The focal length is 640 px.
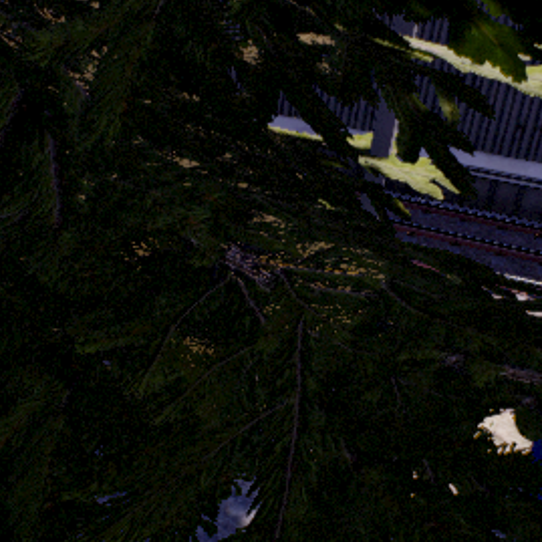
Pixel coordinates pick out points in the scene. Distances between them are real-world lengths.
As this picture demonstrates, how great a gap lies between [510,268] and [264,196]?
9.47m

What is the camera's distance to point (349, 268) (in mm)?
1818

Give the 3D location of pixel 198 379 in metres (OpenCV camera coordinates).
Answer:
(-0.16, 0.24, 1.40)

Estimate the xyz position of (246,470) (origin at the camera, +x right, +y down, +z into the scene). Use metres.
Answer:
(-0.04, 0.35, 1.14)

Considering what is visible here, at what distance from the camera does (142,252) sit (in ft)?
7.66

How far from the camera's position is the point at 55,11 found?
10.3 feet

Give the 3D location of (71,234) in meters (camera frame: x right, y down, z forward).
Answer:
(-0.60, -0.11, 1.94)

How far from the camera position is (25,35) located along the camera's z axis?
2.82m

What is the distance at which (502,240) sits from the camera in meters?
12.5

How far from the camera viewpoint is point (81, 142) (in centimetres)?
244

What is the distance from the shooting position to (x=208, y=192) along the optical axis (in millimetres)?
2228

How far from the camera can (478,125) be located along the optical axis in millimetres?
10902

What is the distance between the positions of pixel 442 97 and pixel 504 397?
2.18 m

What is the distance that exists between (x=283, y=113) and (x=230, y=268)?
417 inches

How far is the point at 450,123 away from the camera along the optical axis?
11.2 ft
